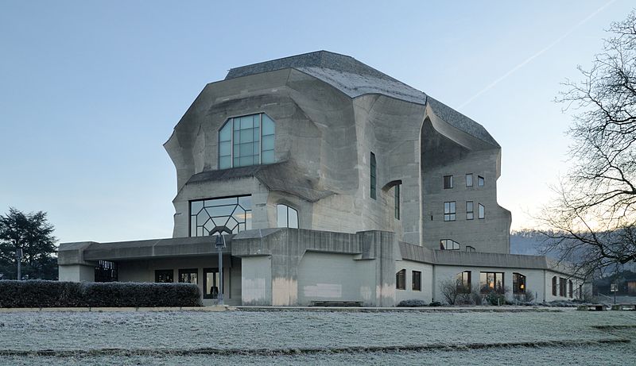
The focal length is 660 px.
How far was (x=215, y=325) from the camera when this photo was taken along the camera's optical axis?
18.3 m

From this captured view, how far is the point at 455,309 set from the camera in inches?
1103

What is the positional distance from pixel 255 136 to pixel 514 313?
22.3m

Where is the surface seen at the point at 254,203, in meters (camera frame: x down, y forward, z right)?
(1.23, 39.34, -3.75)

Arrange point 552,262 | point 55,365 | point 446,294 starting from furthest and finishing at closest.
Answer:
point 552,262, point 446,294, point 55,365

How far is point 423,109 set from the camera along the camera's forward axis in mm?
46500

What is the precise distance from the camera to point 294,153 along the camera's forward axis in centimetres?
4269

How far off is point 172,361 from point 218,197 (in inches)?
1123

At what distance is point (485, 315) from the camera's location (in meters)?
25.4

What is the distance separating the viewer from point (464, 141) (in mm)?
56438

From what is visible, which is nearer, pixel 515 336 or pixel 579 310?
pixel 515 336

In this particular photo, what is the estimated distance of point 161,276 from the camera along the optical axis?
41.2 m

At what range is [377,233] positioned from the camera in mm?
35406

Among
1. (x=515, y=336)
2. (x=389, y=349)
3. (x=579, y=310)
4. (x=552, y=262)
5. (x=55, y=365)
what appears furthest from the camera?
(x=552, y=262)

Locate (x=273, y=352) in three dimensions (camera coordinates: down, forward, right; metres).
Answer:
(3.76, 14.65, -0.99)

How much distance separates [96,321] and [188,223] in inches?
972

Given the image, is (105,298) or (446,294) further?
(446,294)

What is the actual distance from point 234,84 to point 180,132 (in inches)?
271

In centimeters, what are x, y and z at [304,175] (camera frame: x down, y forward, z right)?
(-51, 4250, -84)

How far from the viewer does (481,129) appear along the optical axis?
61.5m

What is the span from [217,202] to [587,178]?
87.9 feet

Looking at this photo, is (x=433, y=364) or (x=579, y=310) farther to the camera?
(x=579, y=310)

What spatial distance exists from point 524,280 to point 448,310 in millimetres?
22403
